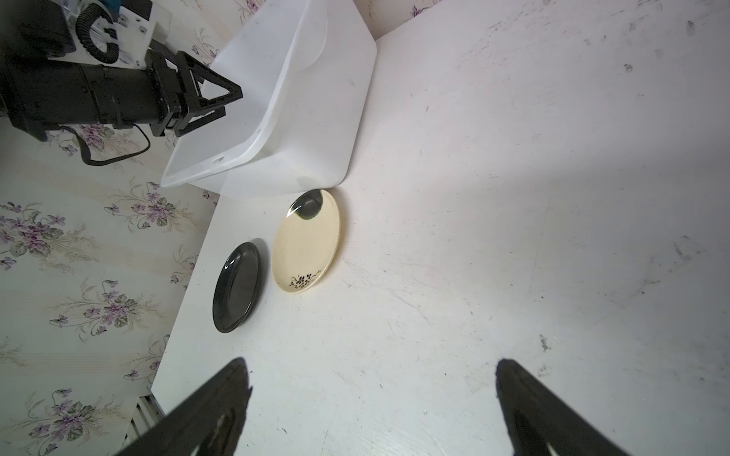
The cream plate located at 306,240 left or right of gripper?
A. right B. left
B.
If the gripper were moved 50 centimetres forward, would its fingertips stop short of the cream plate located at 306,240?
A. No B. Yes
A.
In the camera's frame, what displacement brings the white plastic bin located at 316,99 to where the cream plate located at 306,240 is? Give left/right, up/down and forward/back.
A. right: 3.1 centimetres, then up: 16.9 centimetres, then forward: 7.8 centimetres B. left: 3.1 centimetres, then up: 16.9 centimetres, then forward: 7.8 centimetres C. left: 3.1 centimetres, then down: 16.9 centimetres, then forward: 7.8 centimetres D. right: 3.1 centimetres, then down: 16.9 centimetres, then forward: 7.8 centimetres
C.
